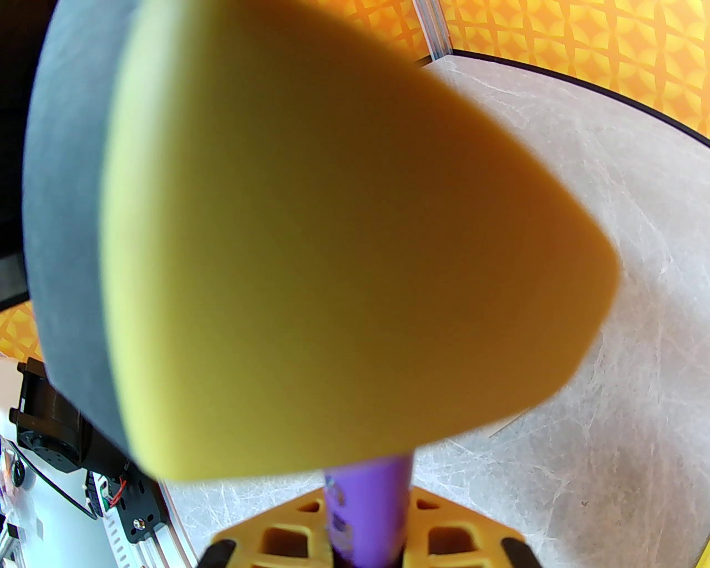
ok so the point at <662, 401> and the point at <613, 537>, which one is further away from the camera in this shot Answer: The point at <662, 401> sits farther back.
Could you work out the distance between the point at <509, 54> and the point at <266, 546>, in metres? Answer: Approximately 0.708 m.
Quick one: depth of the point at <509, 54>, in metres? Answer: About 0.492 m from the camera.
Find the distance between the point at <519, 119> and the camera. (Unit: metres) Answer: 0.383 m.
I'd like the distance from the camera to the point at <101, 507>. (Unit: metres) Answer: It's about 0.288 m away.
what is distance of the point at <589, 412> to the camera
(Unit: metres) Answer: 0.201 m or so.
